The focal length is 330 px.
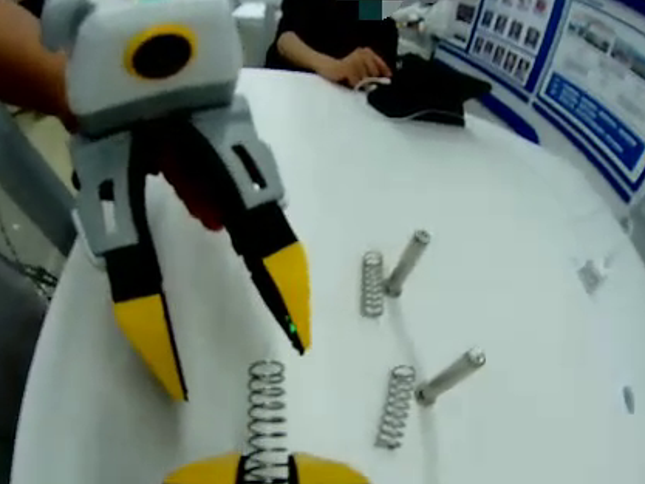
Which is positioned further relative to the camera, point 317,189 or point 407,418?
point 317,189

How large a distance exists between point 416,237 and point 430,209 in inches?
5.95

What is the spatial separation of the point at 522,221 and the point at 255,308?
1.254 ft

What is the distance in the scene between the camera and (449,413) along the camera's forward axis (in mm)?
181

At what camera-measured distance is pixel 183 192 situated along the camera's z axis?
0.570ft

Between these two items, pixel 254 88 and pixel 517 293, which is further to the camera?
pixel 254 88

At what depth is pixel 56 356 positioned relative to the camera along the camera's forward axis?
14.3 centimetres

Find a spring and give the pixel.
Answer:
[263,401]

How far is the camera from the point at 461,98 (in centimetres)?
57.4

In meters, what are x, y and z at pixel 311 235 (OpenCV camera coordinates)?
(-0.009, -0.005, 0.264)

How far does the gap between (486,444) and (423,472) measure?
5.6 cm

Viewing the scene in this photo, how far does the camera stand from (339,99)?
529mm

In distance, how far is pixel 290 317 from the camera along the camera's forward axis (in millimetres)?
136

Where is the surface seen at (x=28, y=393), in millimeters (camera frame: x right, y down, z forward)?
(-176, 84, 120)

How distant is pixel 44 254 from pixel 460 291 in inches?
61.15

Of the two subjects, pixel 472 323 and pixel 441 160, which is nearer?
pixel 472 323

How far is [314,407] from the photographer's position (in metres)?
0.166

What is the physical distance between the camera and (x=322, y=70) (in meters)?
0.613
